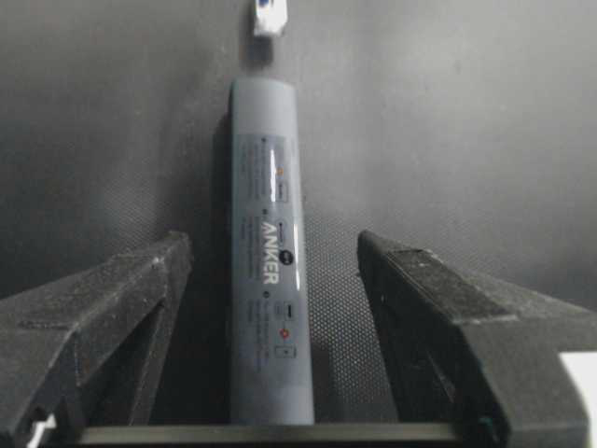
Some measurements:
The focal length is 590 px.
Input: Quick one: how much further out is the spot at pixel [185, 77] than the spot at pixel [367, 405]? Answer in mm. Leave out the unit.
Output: 35
